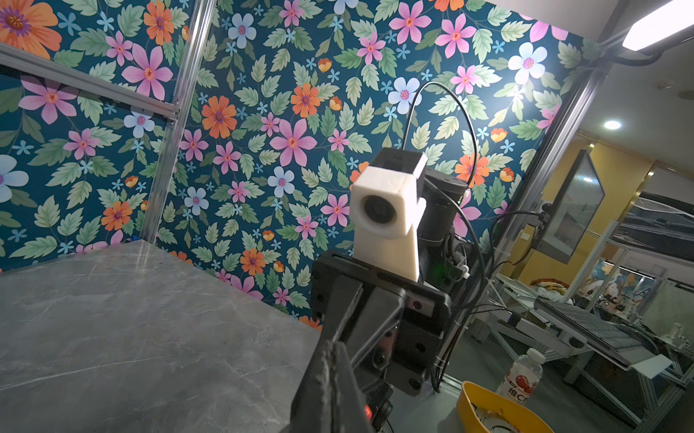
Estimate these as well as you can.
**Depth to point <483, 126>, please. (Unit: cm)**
Approx. 63.8cm

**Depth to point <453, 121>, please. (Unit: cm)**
Approx. 64.7cm

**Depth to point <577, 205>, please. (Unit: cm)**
Approx. 55.8cm

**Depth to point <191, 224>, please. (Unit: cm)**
Approx. 82.0cm

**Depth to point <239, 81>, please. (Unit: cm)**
Approx. 72.7cm

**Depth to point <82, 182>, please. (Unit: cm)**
Approx. 59.2cm

